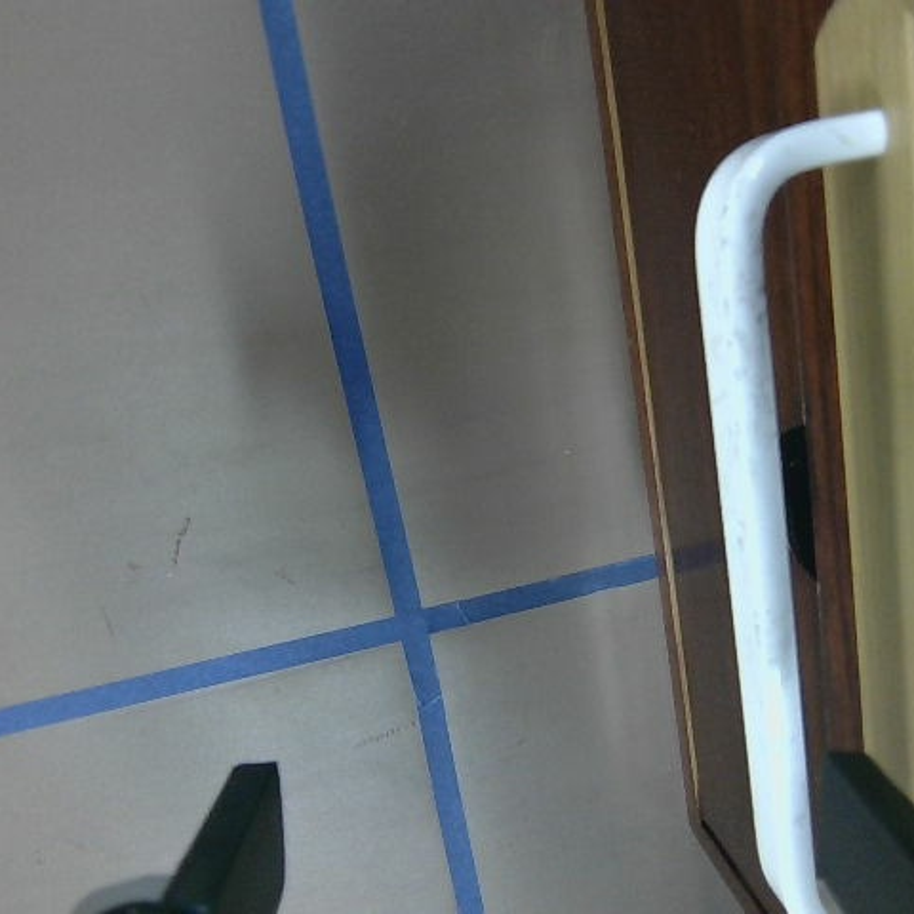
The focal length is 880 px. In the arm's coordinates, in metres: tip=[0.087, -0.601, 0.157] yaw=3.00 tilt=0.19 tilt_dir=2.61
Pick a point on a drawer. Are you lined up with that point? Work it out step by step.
Drawer: pixel (652, 379)
Where the gripper would land: (432, 541)
Error right in the image ≈ 0.074 m
Error up in the image ≈ 0.057 m
Image right, in the arm's axes = (cos(yaw), sin(yaw)) = (cos(3.00), sin(3.00)) = (-0.990, 0.141)
Image up, in the arm's axes = (-sin(yaw), cos(yaw)) = (-0.141, -0.990)
Move = error right × image right + error up × image up = 0.074 × (-0.990, 0.141) + 0.057 × (-0.141, -0.990) = (-0.081, -0.046) m
Goal = tip + move = (0.087, -0.601) + (-0.081, -0.046) = (0.006, -0.647) m
Distance to move = √((-0.081)² + (-0.046)²) = 0.093 m
Lined up (within 0.02 m)? 0.093 ≥ 0.02, so no
